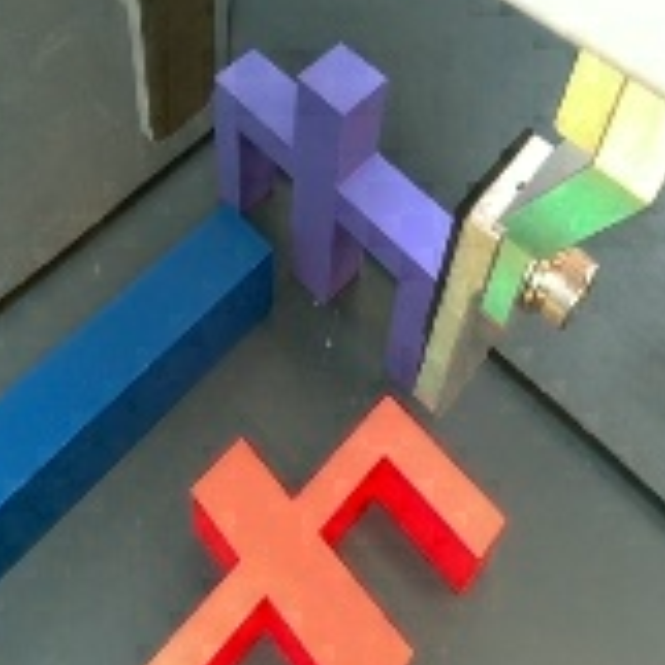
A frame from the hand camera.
Which is nearer in depth, the spot at pixel (501, 489) or the spot at pixel (402, 68)?
The spot at pixel (501, 489).
I want to know how far the spot at pixel (501, 489) is from the spot at pixel (150, 460).
0.172 meters.
Less than 0.2 meters from the camera: is that where the spot at pixel (237, 299) is? (yes/no)
No.
